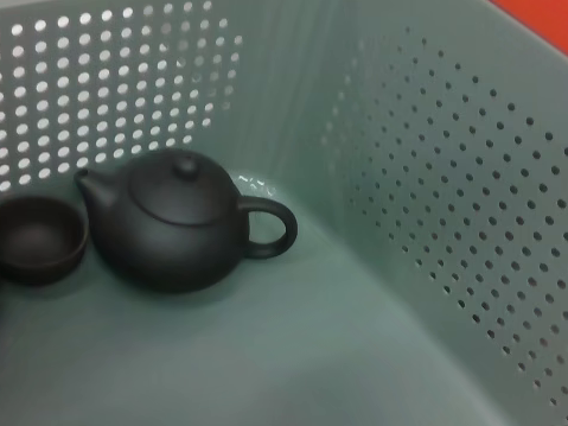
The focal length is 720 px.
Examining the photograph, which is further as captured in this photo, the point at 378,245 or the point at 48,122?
the point at 378,245

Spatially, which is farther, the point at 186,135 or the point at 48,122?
the point at 186,135

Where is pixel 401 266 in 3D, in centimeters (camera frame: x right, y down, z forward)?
(6.4, 2.9, 39.1)

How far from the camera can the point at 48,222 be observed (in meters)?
0.359

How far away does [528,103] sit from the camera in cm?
29.8

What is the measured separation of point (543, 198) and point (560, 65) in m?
0.058

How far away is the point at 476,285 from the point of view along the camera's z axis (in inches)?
14.02

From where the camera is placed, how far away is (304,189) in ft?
1.415

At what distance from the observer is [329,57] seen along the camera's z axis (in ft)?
1.245

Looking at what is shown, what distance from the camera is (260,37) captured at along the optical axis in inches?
14.62

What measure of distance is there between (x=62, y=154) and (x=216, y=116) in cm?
8.8

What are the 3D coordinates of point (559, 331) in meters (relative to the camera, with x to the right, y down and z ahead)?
(0.124, 0.053, 0.328)

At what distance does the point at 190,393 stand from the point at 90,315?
0.206 feet

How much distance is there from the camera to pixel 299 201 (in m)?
0.438

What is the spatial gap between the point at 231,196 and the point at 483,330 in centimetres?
14.2

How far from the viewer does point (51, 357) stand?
32.9cm

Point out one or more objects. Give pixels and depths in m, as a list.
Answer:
- dark teapot (179, 222): 0.336 m
